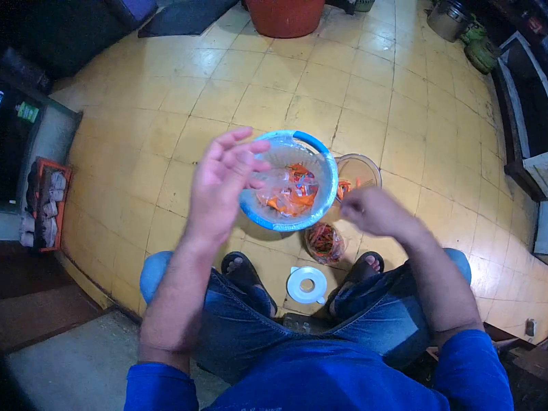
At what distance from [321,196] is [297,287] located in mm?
353

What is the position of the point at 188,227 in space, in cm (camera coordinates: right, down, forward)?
(-10.2, 2.6, 23.9)

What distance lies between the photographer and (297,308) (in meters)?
0.692

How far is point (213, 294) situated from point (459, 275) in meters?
0.435

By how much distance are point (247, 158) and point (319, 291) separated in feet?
1.935

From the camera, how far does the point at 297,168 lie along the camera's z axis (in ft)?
2.149

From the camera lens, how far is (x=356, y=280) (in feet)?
1.973

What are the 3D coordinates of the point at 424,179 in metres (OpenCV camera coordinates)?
(0.591, -0.107, 0.675)

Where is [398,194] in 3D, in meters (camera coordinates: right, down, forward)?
(0.453, -0.043, 0.678)

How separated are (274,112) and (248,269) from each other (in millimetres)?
578

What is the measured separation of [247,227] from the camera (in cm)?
72.2

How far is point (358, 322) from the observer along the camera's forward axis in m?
0.390

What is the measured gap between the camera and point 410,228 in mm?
266

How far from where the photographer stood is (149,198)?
768 mm

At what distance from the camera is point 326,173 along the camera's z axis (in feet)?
1.612

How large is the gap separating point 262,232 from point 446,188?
782 millimetres

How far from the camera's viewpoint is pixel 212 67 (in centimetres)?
79.7
